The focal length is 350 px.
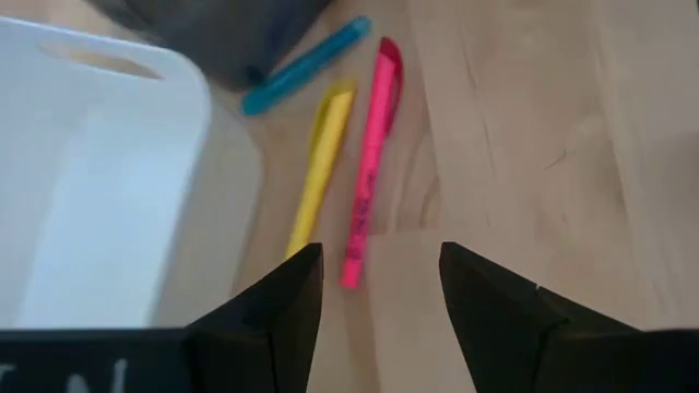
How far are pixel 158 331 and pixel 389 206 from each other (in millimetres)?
166

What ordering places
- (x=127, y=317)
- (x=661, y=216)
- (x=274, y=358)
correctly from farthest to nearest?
(x=127, y=317) > (x=661, y=216) > (x=274, y=358)

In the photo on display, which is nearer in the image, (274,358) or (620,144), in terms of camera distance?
(274,358)

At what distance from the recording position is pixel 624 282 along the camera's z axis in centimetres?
18.1

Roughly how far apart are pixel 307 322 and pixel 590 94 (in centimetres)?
20.0

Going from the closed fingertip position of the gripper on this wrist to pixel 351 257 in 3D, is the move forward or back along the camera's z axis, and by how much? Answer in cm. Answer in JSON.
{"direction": "forward", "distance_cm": 8.0}

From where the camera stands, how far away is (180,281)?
13.2 cm

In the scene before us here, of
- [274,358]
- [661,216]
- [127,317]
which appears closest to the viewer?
[274,358]

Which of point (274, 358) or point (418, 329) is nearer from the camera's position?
point (274, 358)

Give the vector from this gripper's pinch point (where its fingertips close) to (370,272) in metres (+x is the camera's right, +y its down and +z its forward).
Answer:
(0.000, 0.021, 0.085)

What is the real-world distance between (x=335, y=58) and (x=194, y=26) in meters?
0.088

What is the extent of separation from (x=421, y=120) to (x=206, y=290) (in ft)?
0.467

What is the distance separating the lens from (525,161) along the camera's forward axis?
0.634 feet

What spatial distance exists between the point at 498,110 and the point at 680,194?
0.103 meters

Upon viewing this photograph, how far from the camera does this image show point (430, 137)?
7.87 inches

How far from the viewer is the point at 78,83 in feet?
0.565

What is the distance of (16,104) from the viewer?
6.81 inches

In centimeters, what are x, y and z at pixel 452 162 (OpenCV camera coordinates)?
(5.6, -2.1, 19.7)

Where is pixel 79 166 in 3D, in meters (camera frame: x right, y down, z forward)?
(-0.170, -0.021, 0.218)

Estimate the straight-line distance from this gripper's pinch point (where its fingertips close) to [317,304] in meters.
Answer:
0.026

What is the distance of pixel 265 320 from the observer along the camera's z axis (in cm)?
6.1

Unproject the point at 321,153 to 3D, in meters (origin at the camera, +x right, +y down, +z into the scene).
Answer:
(-0.017, -0.025, 0.194)

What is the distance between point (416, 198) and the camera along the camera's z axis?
0.645ft

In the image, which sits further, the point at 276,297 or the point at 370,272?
the point at 370,272

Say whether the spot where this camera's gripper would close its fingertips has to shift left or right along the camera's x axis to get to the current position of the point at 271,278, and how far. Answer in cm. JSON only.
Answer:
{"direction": "left", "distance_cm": 2.8}

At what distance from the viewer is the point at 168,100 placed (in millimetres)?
182

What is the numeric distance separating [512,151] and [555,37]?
0.071 m
